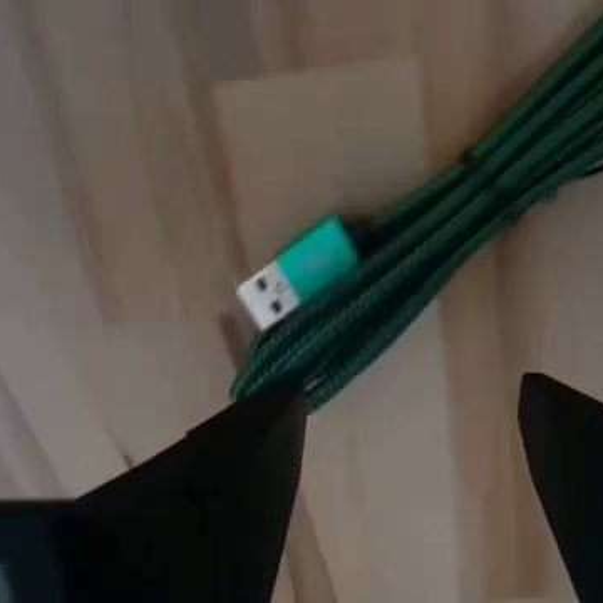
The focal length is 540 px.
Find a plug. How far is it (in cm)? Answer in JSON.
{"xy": [315, 260], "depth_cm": 11.8}
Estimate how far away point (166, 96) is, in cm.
10.8
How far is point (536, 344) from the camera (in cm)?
13.8
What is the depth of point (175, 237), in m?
0.122
